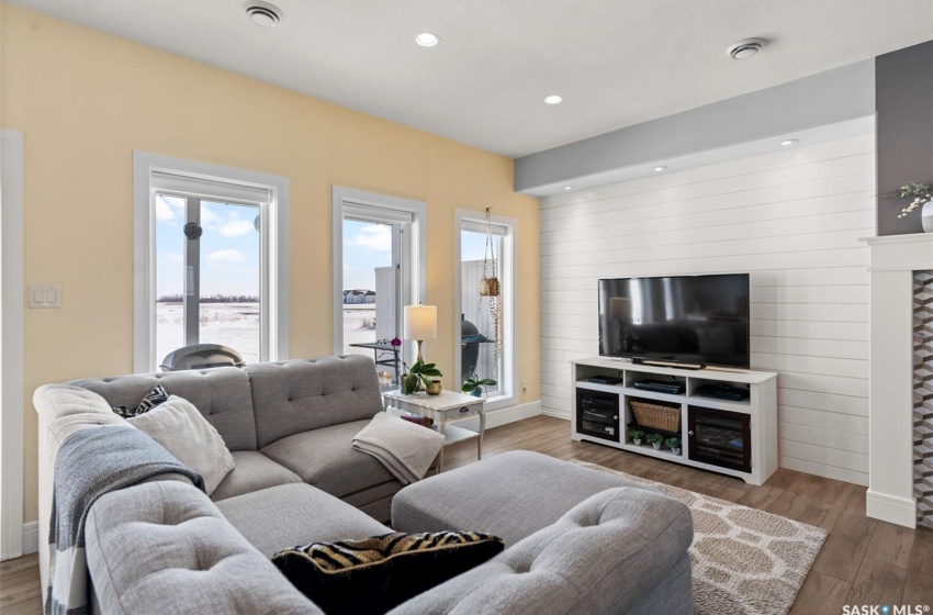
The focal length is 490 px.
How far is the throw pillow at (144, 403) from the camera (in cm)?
228.2
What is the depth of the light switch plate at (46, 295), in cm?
242.8
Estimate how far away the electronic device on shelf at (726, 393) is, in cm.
355.5
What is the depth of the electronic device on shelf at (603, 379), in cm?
421.7
